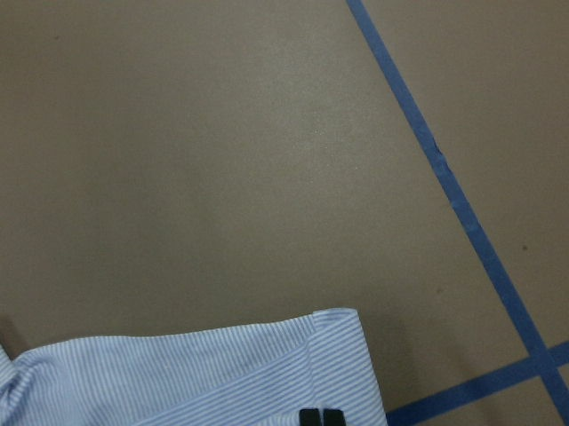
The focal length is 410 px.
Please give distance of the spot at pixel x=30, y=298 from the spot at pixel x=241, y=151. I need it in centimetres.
Approximately 15.4 cm

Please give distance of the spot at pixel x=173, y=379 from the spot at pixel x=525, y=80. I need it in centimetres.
Approximately 28.0 cm

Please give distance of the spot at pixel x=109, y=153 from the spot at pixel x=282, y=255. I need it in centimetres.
Approximately 13.4 cm

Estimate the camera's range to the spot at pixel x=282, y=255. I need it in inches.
Approximately 9.4 in

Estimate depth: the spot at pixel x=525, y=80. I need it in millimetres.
Approximately 263 mm

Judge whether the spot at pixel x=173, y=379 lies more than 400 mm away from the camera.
No

